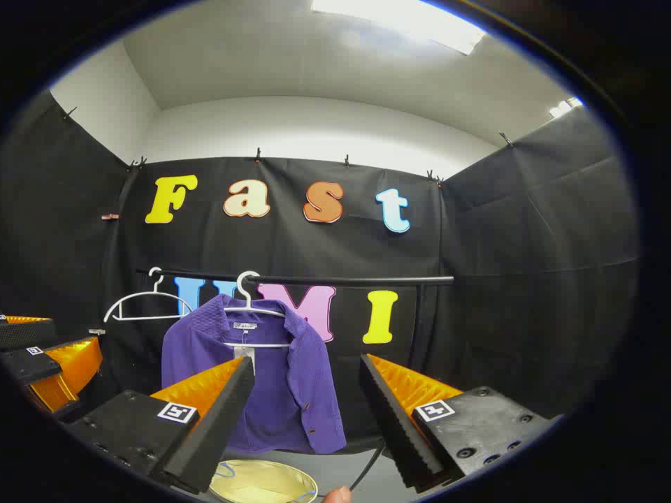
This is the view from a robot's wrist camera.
Can you estimate how far the jacket near 276,398 is from point 490,278? About 98.2 cm.
Measure the straight-line distance from point 137,209 to point 192,372. My estimate is 104.8 cm.
Roughly how far is point 428,188 from point 433,316 in the actual scene? Somewhere around 84.3 cm.
From the camera's point of view, is point 192,372 or point 490,278 farther away? Point 490,278 is deeper.
Camera distance of the jacket near 276,398? About 43.9 cm from the camera.
What's the camera depth reading for point 428,188? Approximately 126.0 cm.
I need the actual distance from point 449,256 to point 426,205, not the on-screen one. 35.7 cm
